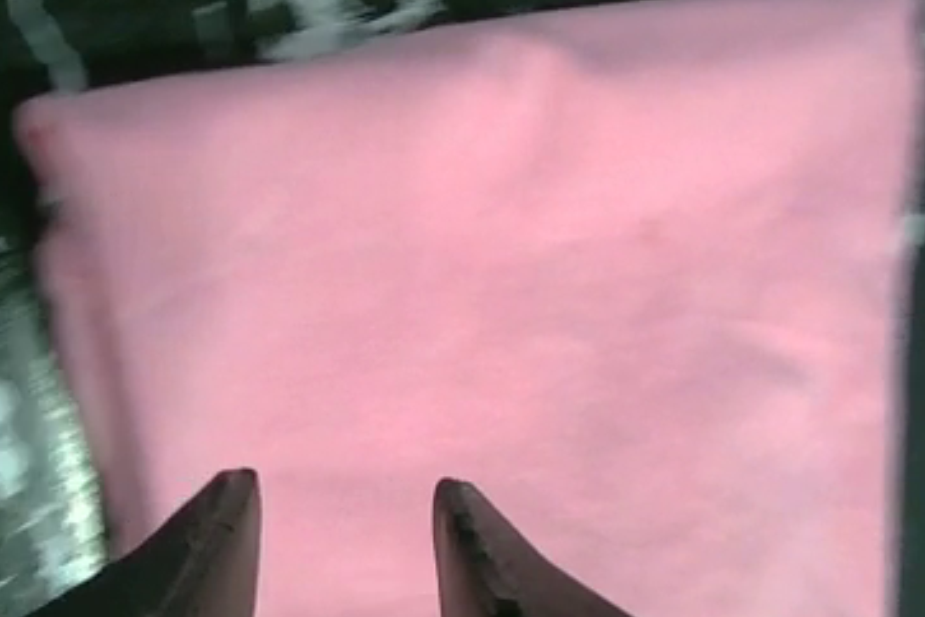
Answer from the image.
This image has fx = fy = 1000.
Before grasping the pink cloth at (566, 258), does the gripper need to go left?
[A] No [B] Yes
A
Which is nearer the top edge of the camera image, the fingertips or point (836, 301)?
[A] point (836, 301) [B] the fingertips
A
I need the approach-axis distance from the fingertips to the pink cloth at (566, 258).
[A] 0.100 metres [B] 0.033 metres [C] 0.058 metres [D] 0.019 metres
A
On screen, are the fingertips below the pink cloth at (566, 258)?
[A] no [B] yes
B
